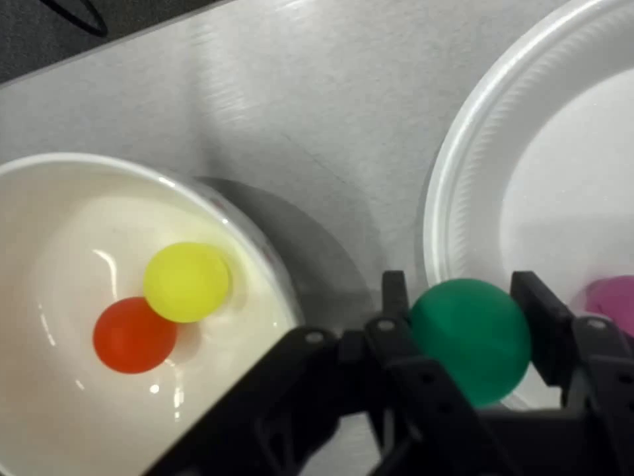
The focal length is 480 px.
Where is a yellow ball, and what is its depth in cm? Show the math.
Pixel: (185, 282)
Endpoints: (143, 279), (232, 285)
Size in the image = sqrt((232 - 143)**2 + (285 - 279)**2) = 89 px
Real size ~ 4.2 cm
Distance from the camera = focal length * real size / size in the image = 480 * 4.2 / 89 = 22.7 cm
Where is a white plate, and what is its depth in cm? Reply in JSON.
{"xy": [464, 199], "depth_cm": 23.1}
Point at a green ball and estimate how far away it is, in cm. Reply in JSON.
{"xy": [470, 340], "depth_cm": 14.3}
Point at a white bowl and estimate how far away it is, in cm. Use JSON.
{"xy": [16, 264], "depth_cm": 24.3}
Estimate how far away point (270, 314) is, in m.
0.26
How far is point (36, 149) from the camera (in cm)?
26.5
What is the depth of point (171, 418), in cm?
27.8
